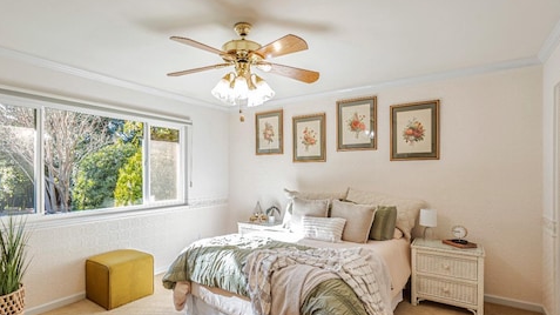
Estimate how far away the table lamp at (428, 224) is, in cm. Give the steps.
Endpoints: (423, 208), (424, 239)
Real size ≈ 31.2 cm
Size in the image = √((424 − 423)² + (239 − 208)²) = 31 px
Focal length ≈ 320 px
Depth = focal length × real size / size in the image = 320 × 31.2 / 31 = 322.1 cm
